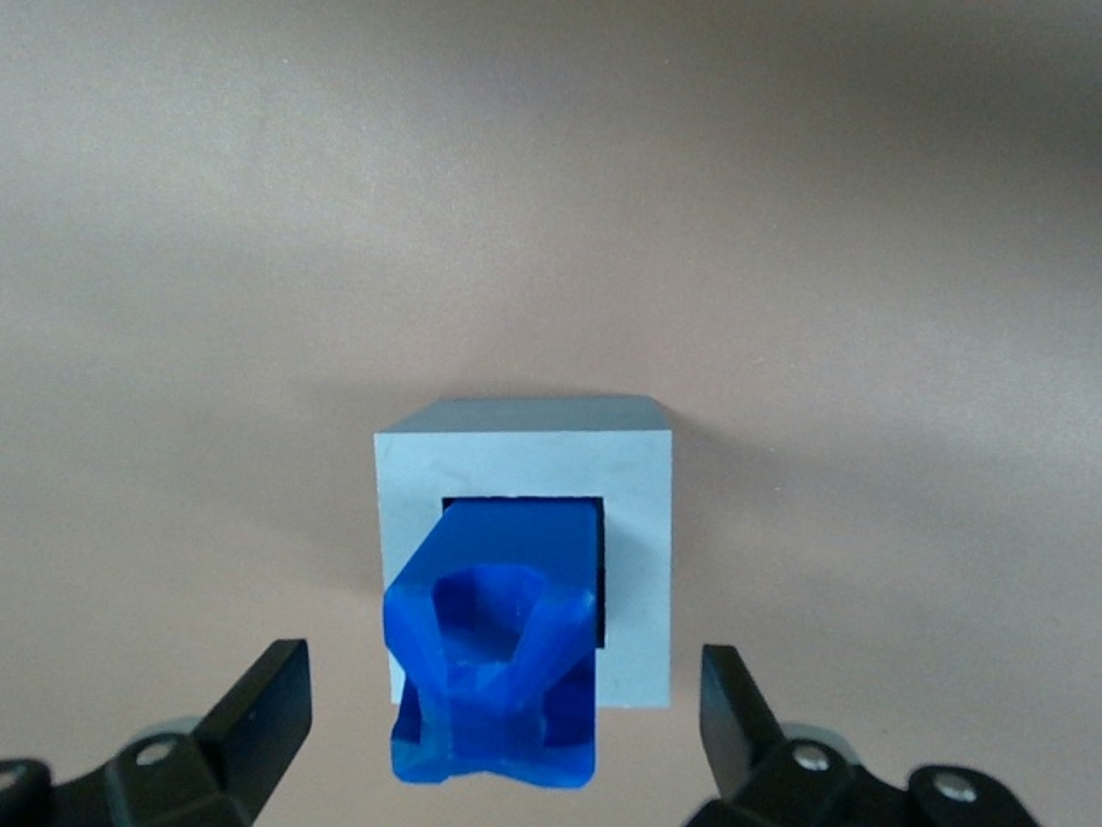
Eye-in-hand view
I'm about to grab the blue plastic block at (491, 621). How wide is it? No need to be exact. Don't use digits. Four centimetres.
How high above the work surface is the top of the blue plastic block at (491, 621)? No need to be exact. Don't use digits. Fifteen centimetres.
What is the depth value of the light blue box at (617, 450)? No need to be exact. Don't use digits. Twenty centimetres.
